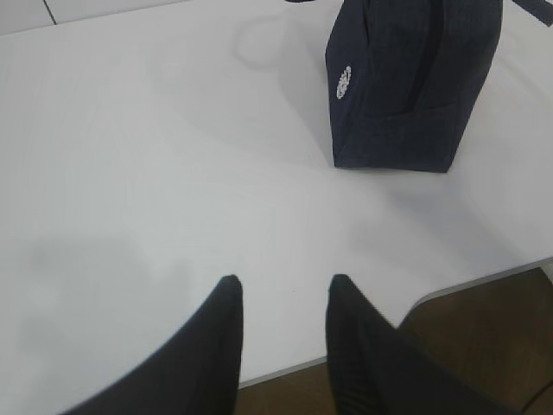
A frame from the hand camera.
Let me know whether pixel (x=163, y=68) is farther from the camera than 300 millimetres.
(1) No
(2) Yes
2
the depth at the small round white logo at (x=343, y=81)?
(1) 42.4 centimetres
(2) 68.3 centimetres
1
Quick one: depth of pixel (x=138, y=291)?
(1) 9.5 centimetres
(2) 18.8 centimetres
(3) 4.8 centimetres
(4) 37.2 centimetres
4
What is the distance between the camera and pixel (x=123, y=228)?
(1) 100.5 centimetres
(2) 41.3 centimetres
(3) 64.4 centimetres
2
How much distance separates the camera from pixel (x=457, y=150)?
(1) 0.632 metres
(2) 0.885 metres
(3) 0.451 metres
3
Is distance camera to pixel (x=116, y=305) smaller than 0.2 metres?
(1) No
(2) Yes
1
